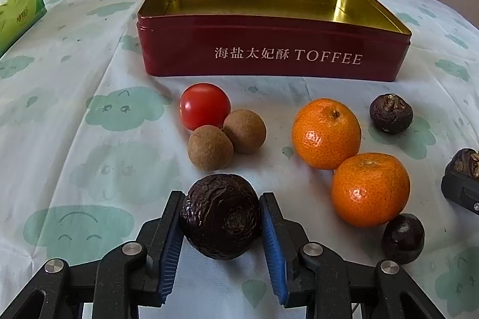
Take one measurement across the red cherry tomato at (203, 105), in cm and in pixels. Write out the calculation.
True size: about 2.9 cm
Endpoints: (179, 107), (229, 104)
Size in pixels = sqrt((229 - 179)^2 + (107 - 104)^2) = 50 px
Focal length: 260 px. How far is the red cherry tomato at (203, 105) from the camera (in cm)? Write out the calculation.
Distance from the camera = focal length * true size / size in pixels = 260 * 2.9 / 50 = 15.1 cm
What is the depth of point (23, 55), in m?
0.25
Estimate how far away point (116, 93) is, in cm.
19.2
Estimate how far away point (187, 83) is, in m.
0.20
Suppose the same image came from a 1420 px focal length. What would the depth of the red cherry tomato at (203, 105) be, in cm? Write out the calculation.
Distance from the camera = focal length * true size / size in pixels = 1420 * 2.9 / 50 = 82.4 cm
